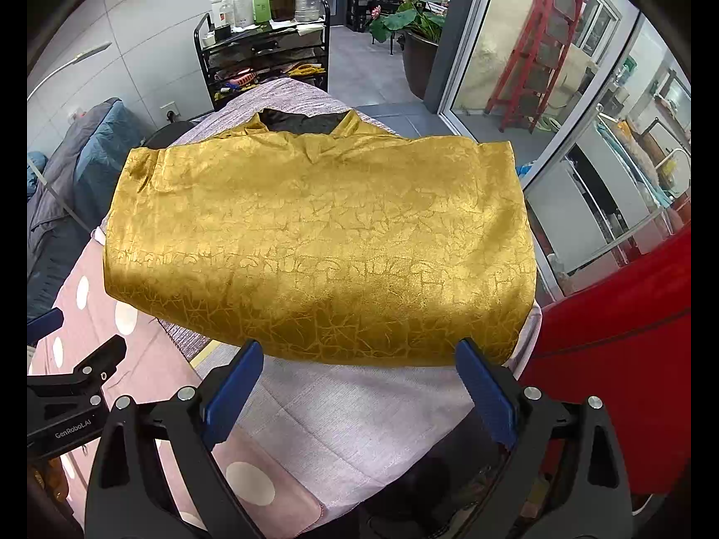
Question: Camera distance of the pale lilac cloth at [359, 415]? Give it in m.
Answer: 0.253m.

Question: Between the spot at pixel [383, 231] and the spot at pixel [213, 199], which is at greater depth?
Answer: The spot at pixel [213, 199].

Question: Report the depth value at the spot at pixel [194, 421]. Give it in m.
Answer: 0.057m.

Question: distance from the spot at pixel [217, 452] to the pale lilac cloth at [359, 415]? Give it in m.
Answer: 0.202m.

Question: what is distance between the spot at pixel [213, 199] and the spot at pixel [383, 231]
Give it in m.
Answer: 0.172m.

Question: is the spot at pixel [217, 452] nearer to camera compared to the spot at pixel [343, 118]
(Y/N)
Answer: Y.

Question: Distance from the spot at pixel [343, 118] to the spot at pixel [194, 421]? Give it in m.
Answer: 0.373m.

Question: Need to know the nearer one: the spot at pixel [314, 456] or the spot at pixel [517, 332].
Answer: The spot at pixel [517, 332].

